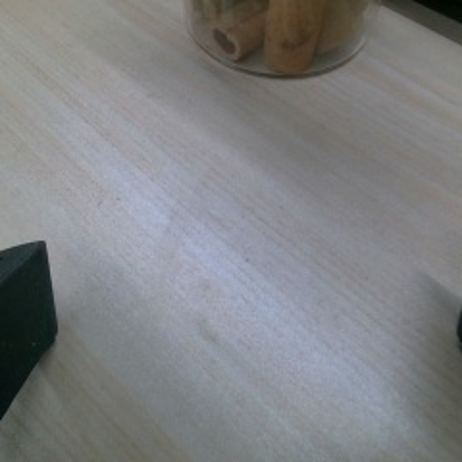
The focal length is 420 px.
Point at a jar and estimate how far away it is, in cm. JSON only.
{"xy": [274, 37], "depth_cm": 12.1}
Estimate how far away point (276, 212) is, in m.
0.111
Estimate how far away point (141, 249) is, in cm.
10.6
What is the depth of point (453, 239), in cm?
10.7
